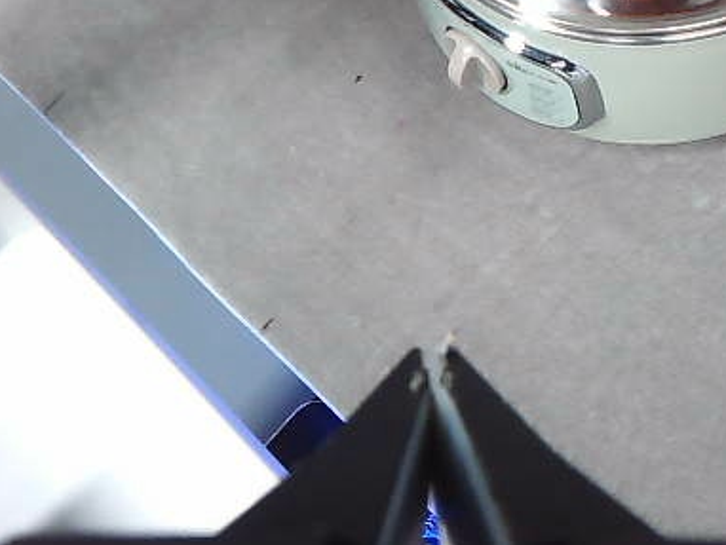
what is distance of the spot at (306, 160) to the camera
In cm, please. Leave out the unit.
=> 51.9
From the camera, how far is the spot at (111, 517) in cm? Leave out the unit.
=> 52.2
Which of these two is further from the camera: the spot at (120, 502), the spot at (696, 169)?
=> spot at (120, 502)
